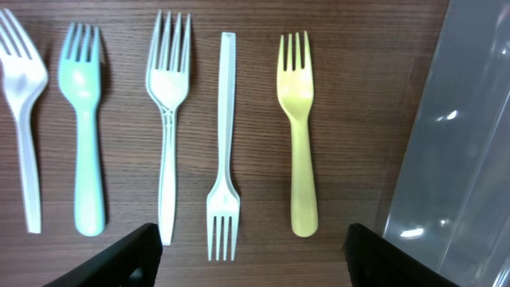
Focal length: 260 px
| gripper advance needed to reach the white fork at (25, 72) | 0.10 metres |
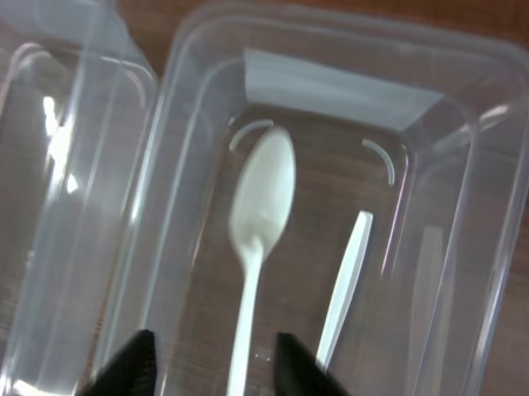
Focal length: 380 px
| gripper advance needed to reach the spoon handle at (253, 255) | 0.13 metres |
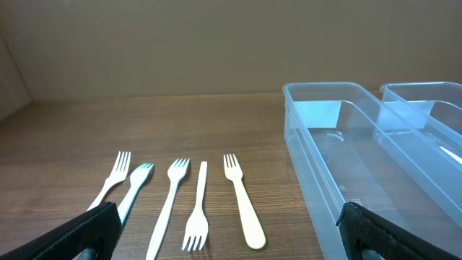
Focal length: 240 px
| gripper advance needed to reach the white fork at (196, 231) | 0.12 metres |
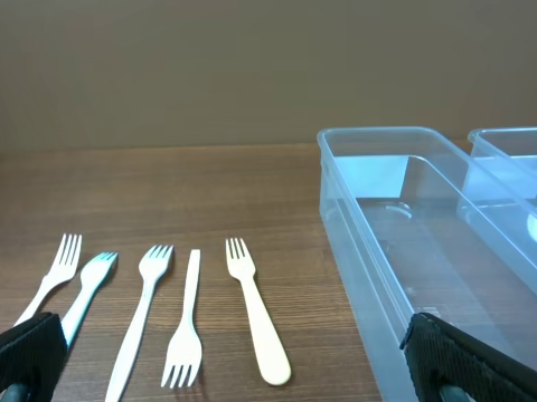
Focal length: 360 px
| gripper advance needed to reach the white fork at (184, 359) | 0.12 metres |
